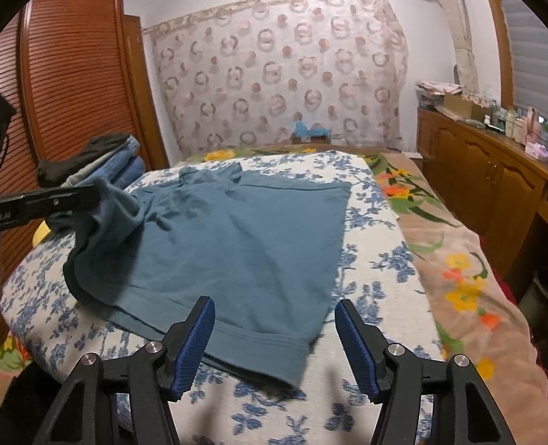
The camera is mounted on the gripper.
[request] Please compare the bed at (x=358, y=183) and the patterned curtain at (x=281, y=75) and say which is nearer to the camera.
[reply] The bed.
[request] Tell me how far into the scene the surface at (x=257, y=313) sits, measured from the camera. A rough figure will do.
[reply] Roughly 16 centimeters.
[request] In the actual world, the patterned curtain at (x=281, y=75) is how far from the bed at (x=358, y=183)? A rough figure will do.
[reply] Roughly 190 centimeters.
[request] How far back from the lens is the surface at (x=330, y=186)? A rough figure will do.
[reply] Roughly 32 centimeters.
